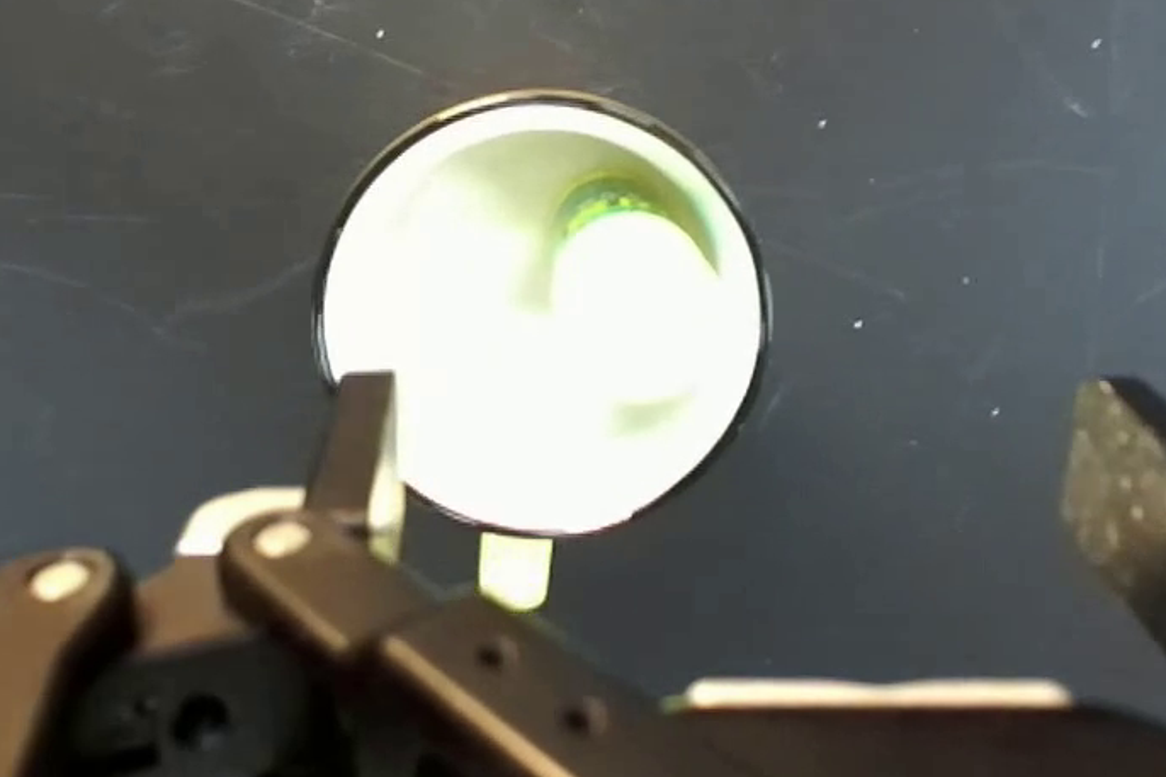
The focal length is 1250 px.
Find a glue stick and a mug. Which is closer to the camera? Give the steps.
Glue stick: pixel (643, 294), depth ~ 24.0 cm
Mug: pixel (454, 221), depth ~ 29.9 cm
Comparison: 24.0 < 29.9
Closer: glue stick
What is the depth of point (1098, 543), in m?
0.153
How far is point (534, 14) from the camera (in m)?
0.332
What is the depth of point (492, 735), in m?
0.083
